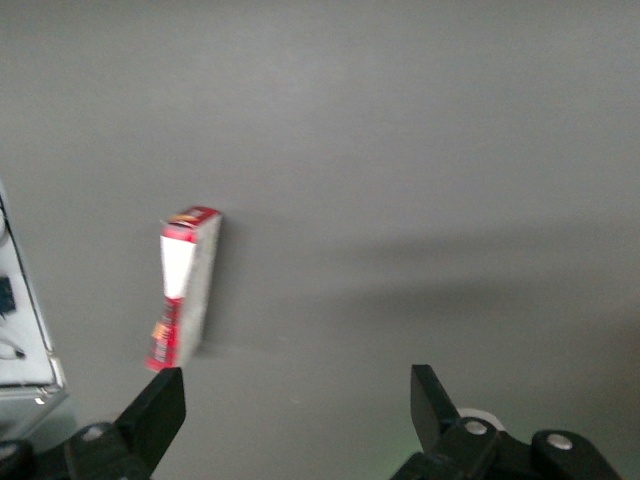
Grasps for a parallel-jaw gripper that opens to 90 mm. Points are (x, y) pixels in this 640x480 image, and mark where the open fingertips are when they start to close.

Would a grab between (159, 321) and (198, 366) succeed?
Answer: No

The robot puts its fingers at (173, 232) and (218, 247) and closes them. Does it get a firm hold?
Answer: No

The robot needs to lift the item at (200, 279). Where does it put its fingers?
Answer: [[152, 312], [205, 317]]

